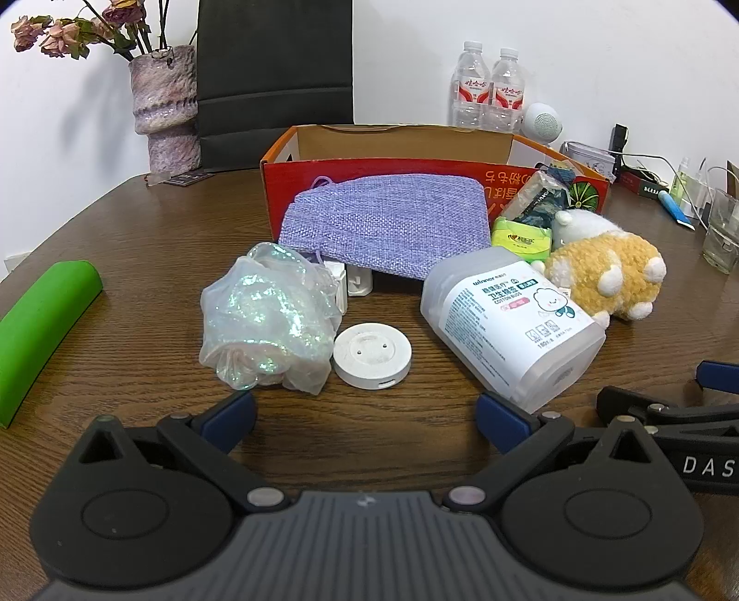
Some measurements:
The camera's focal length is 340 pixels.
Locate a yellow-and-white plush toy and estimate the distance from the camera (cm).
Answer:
605,273, 16.7cm
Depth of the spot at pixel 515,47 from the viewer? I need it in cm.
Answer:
45.7cm.
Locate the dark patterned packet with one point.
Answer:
541,199
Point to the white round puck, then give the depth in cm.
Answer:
372,356, 17.0cm
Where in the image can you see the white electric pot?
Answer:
Not visible.
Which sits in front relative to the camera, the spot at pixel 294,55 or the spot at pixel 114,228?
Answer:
The spot at pixel 114,228.
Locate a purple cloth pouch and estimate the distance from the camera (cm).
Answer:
388,222, 20.9cm
